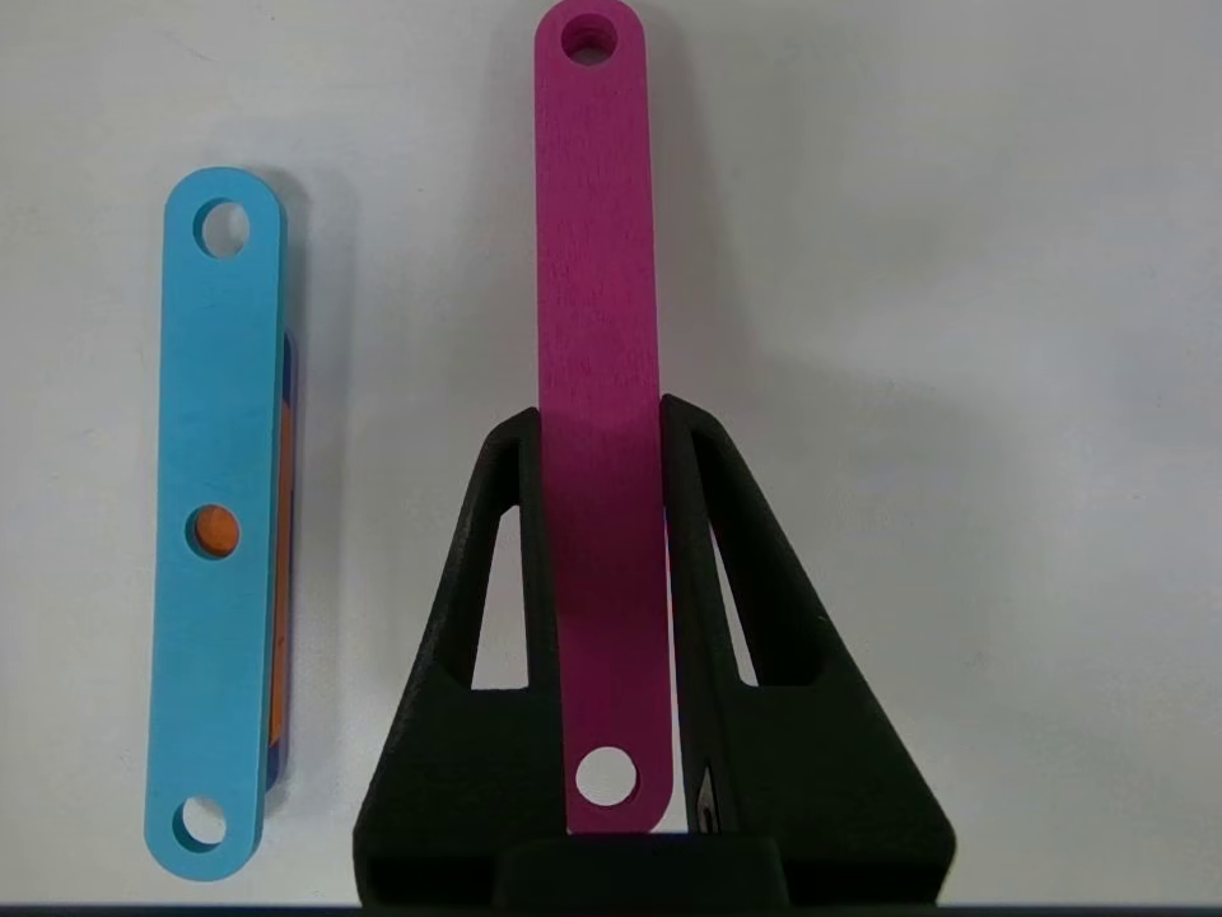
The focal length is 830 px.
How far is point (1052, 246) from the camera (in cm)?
13.5
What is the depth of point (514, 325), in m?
0.143
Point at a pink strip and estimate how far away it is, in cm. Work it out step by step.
Pixel: (592, 229)
Edge pixels: (542, 418), (659, 413)
Apparent size = sqrt((659 - 542)^2 + (418 - 413)^2) = 117 px
Actual size ≈ 1.7 cm
Distance from the camera = focal length * actual size / apparent size = 830 * 1.7 / 117 = 12.1 cm
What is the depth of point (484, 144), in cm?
14.2
